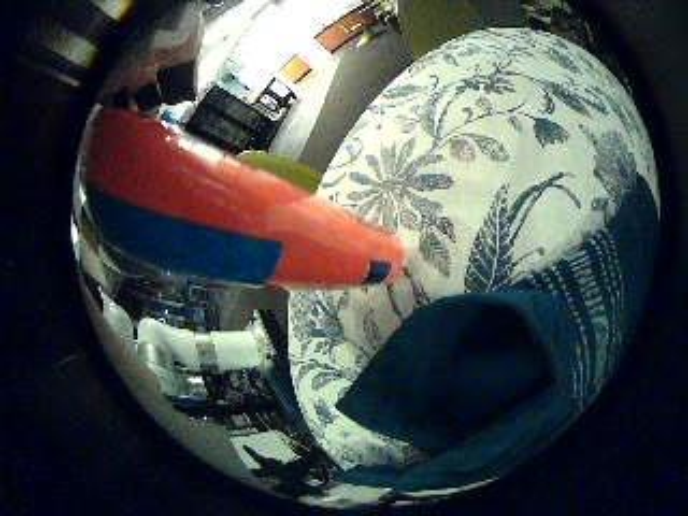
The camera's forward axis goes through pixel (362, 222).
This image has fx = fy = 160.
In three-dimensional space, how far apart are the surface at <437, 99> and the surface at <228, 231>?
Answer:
I get 196 millimeters.
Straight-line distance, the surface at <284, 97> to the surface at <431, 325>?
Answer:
Around 4639 millimeters.
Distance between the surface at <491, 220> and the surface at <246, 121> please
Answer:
The distance is about 4037 millimeters.
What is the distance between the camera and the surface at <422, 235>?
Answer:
Depth: 116 millimeters.
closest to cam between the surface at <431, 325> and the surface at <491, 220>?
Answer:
The surface at <431, 325>, I think.
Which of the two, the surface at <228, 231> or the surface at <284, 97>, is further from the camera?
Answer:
The surface at <284, 97>, it's more distant.
